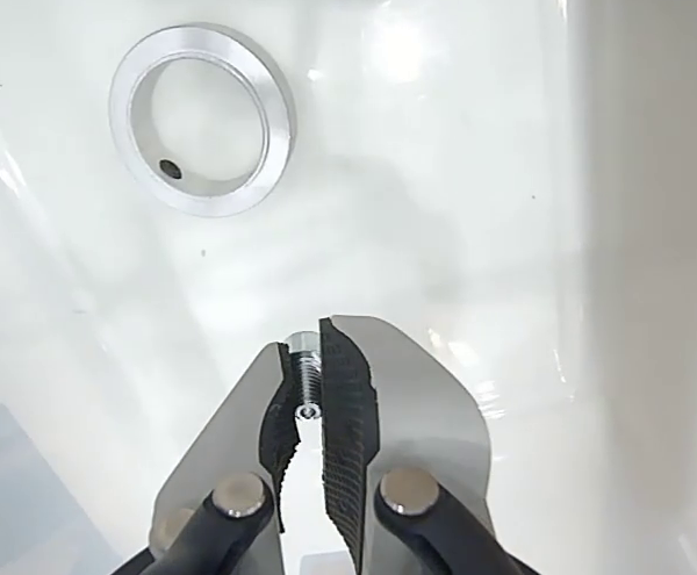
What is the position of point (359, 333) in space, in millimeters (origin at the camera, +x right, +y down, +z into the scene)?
(1, 10, 119)

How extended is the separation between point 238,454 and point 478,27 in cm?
12.6

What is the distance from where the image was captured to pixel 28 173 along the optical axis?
0.179 m

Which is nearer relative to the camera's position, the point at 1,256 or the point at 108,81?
the point at 108,81

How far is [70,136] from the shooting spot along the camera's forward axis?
0.569 feet

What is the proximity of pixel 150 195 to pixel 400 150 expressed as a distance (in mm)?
79

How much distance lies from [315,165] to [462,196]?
46mm

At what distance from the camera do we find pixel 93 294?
199 millimetres

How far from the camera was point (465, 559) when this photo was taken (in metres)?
0.074

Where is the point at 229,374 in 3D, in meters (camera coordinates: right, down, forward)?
(-0.048, 0.033, 0.213)

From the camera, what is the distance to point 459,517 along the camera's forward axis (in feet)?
0.262

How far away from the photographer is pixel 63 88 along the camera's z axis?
0.549 feet

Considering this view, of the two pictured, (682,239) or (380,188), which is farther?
(380,188)

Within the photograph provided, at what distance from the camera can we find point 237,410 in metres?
0.107

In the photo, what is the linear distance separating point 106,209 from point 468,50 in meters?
0.120

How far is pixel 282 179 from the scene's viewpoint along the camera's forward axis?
17.7cm

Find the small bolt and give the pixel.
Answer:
(302,372)

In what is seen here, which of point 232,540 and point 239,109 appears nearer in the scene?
point 232,540
